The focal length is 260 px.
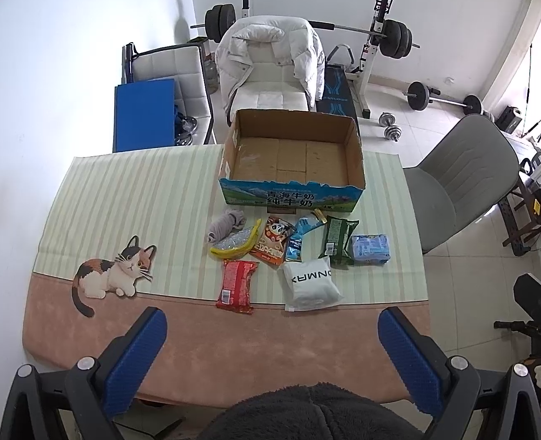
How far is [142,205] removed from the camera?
2.042ft

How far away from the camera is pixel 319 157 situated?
0.719 m

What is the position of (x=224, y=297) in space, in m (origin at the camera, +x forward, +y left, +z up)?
(0.487, 0.092, -0.154)

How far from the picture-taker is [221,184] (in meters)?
0.552

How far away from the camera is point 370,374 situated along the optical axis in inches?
16.64

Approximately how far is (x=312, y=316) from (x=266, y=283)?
0.394 ft

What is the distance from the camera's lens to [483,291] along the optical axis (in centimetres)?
121.6

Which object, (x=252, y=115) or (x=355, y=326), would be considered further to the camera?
(x=252, y=115)

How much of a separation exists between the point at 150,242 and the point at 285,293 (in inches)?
13.63

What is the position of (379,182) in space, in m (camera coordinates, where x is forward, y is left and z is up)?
(0.664, -0.306, 0.108)

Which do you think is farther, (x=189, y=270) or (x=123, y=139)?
(x=123, y=139)

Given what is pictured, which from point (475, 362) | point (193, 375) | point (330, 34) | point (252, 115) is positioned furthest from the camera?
point (330, 34)

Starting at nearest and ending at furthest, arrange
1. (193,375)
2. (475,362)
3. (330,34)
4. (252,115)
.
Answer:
(193,375) → (252,115) → (475,362) → (330,34)

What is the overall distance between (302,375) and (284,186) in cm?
39.5

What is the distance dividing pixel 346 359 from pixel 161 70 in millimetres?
1350

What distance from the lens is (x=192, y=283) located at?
0.524m

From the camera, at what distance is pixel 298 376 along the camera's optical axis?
429mm

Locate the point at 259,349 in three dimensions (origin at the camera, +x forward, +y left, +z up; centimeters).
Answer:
(45.6, 2.3, -25.6)

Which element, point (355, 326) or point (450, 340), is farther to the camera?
point (450, 340)

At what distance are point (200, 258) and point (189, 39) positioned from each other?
6.562 ft

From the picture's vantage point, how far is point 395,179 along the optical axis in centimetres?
67.5

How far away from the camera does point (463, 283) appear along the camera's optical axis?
49.23 inches

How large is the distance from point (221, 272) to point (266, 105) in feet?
3.513
